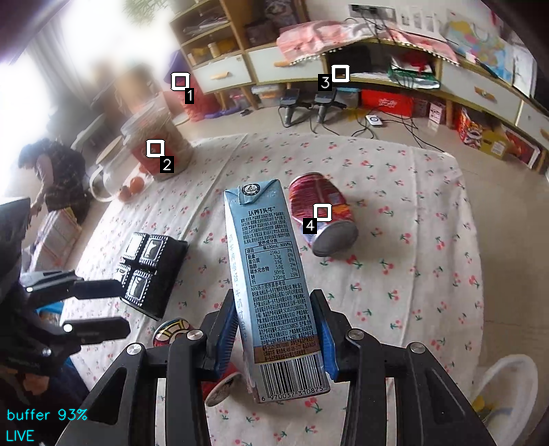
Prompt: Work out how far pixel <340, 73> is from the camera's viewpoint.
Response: About 74.2cm.

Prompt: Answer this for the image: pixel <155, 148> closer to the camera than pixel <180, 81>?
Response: Yes.

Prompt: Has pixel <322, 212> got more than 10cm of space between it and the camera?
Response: Yes.

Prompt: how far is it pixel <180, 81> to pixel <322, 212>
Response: About 144.1cm.

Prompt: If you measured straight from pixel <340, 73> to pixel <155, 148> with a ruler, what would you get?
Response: About 93.1cm.

